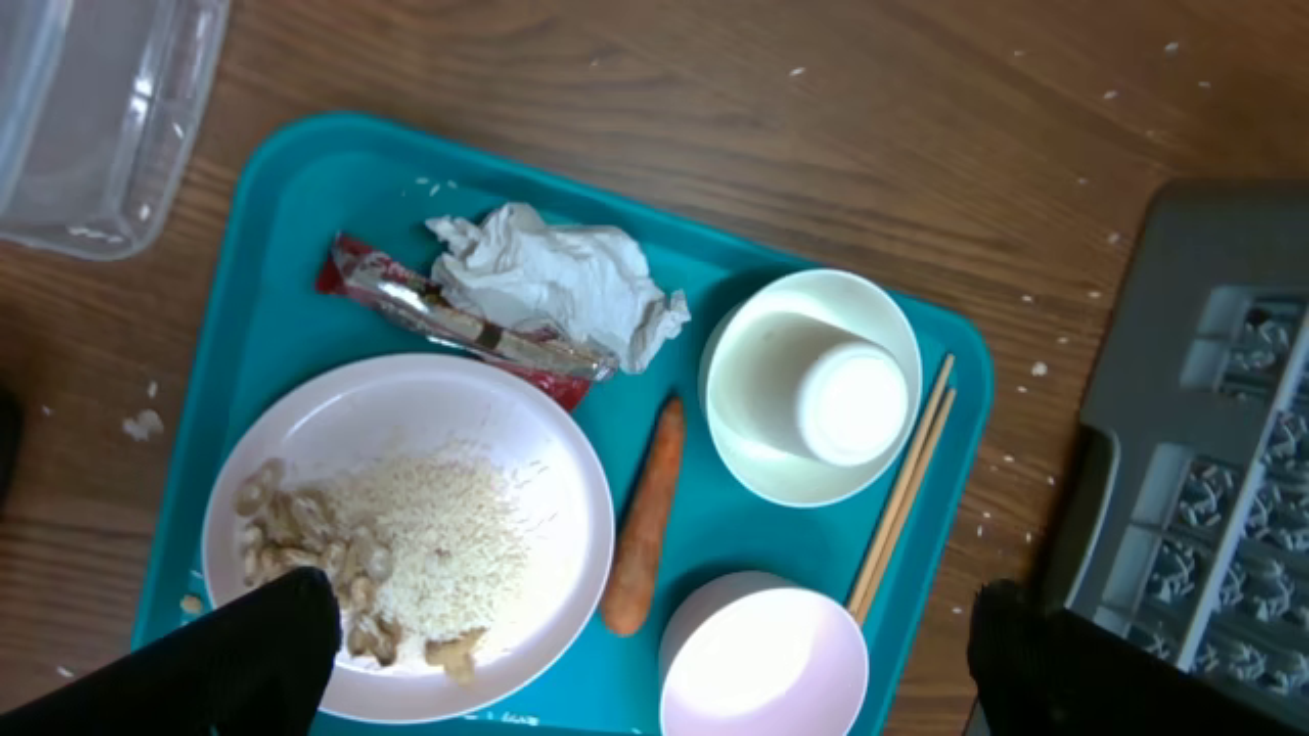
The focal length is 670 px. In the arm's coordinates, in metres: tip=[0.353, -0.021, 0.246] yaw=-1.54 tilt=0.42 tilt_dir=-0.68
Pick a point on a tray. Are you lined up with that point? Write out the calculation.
Tray: at (348, 172)
Spot straight below the gripper: (518, 370)
Gap right in the image ≈ -0.073 m
Gap up in the image ≈ 0.090 m
Image right, in the arm's axes = (cos(yaw), sin(yaw)) = (cos(-1.54), sin(-1.54)) = (0.031, -1.000)
Image up, in the arm's axes = (-sin(yaw), cos(yaw)) = (1.000, 0.031)
Move = gap right * image right + gap up * image up = -0.073 * (0.031, -1.000) + 0.090 * (1.000, 0.031) = (0.088, 0.076) m
Goal = tip + move = (0.353, -0.021) + (0.088, 0.076) = (0.441, 0.055) m
Distance to move = sqrt(0.088^2 + 0.076^2) = 0.116 m
Lined up (within 0.02 m)? 0.116 >= 0.02, so no
